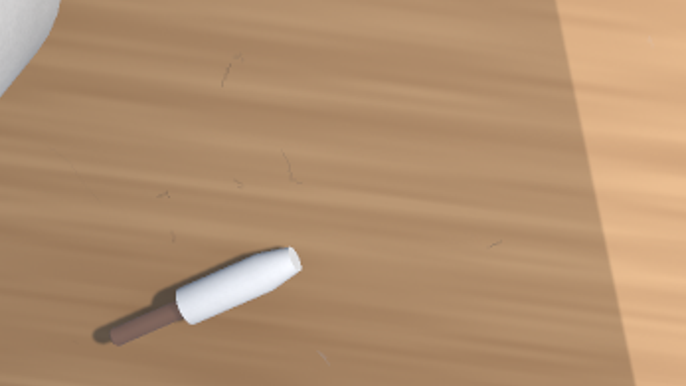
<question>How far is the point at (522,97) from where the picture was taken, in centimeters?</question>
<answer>Estimated at 21.3 centimeters.</answer>
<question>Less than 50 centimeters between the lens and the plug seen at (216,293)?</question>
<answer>Yep.</answer>
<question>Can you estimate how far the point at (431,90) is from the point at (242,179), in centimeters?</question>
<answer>About 4.3 centimeters, straight-line.</answer>
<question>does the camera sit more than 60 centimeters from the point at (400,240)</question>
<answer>Nope.</answer>
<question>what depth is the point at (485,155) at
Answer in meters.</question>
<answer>0.218 meters or so.</answer>
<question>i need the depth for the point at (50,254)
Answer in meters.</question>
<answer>Somewhere near 0.236 meters.</answer>
